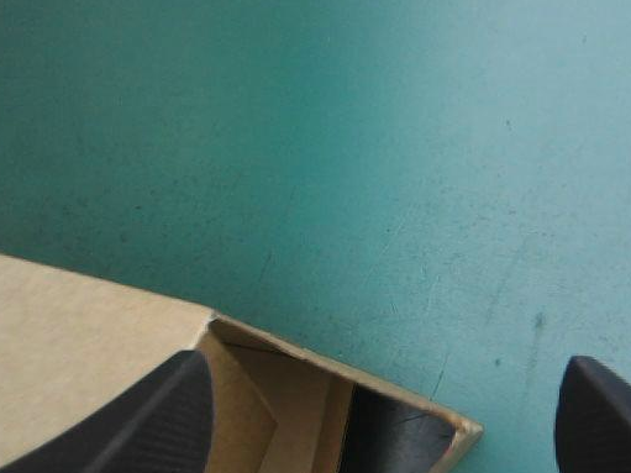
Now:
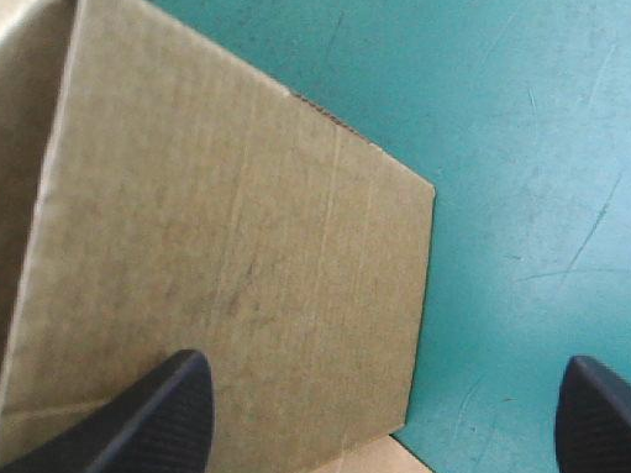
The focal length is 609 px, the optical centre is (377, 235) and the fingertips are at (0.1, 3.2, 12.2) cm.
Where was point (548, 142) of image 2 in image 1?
[406, 334]
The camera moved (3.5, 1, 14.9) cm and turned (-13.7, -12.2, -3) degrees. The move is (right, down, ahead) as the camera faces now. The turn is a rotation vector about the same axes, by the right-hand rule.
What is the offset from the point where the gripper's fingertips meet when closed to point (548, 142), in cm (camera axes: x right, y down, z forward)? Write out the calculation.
Same point in image 1: (406, 334)
Lens distortion: small
Corrected for the turn = (406, 334) rotated by (13.7, 12.2, 3) degrees = (537, 193)
Shift in y = 193 - 142 = 51 px
Pixels from centre = 193 - 235 = -42 px
Depth = (focal length · move down - pixels from centre · move ahead) / shift = (609 · 1 - (-42) · 14.9) / 51 = (609 - (-625.8)) / 51 = 1234.8 / 51 = 24.2 cm
Right of the camera = (x - centre x) · depth / focal length = (548 - 377) · 24.2 / 609 = 6.8 cm
Down from the camera = (y - centre y) · depth / focal length = (142 - 235) · 24.2 / 609 = -3.7 cm
Offset = (right, down, depth) - fingertips = (6.8, -3.7, 24.2) - (0.1, 3.2, 12.2) = (6.7, -6.9, 12.0) cm
Would closing now pinch that exact spot? no
